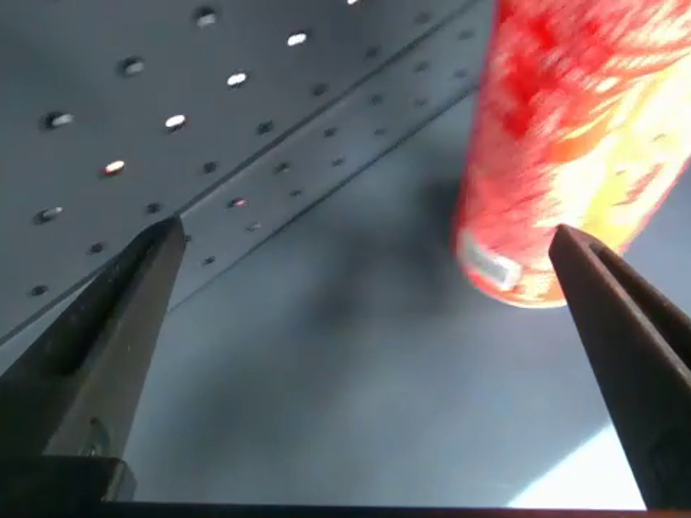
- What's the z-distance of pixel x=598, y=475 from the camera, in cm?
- approximately 17.9 cm
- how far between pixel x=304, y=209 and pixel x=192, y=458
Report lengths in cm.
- approximately 11.9 cm
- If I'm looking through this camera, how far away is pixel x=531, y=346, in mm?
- approximately 198 mm
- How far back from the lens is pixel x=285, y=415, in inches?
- approximately 7.6 in
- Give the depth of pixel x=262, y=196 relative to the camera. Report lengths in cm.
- approximately 19.4 cm
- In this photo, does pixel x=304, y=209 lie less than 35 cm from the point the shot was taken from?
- yes
